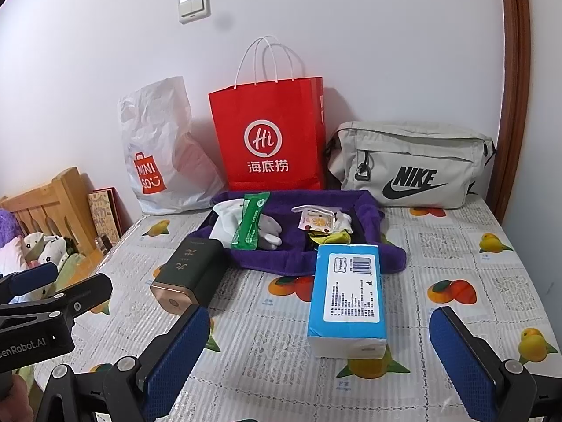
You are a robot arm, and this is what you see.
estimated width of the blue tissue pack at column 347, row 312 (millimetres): 87
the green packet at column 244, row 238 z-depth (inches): 18
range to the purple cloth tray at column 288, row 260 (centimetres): 42
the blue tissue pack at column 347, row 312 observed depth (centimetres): 30
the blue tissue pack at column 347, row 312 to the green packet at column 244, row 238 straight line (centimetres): 23
